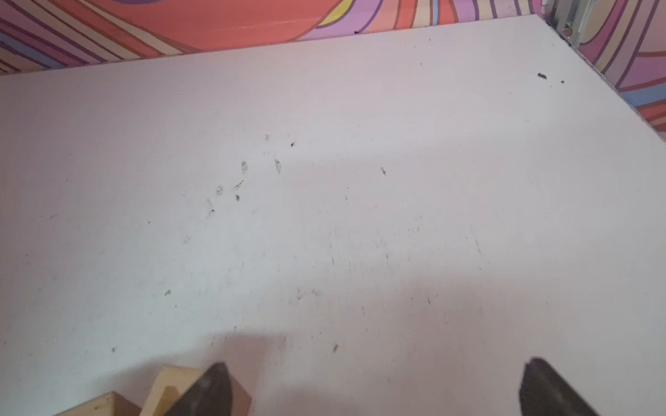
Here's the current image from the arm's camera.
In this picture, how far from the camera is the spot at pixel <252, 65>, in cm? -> 35.3 centimeters
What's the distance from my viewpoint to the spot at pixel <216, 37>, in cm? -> 41.2 centimeters
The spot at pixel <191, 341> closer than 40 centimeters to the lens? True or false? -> true
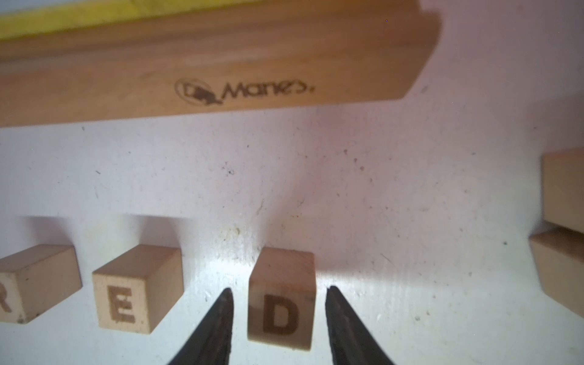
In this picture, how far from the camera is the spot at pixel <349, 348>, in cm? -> 6.7 centimeters
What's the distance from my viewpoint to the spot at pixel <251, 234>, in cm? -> 11.9 centimeters
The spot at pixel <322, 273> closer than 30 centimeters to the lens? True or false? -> true
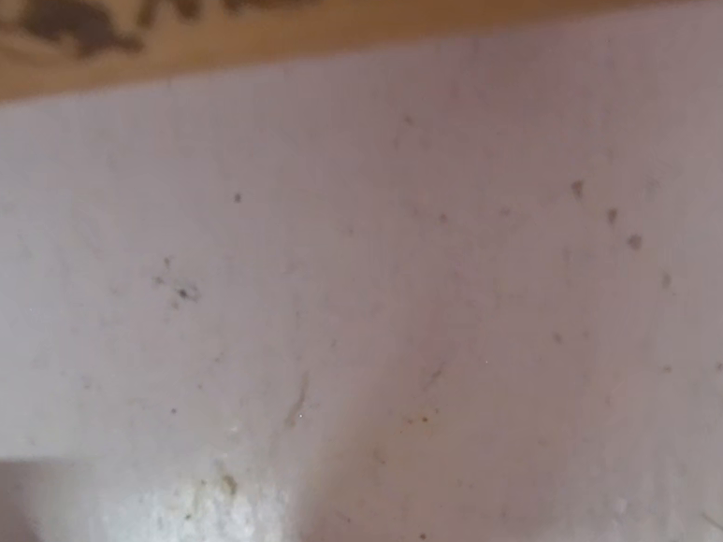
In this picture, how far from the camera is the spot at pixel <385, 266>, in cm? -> 10.0 centimeters
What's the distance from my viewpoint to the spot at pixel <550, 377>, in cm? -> 10.0 centimeters
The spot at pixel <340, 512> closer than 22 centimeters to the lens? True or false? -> true
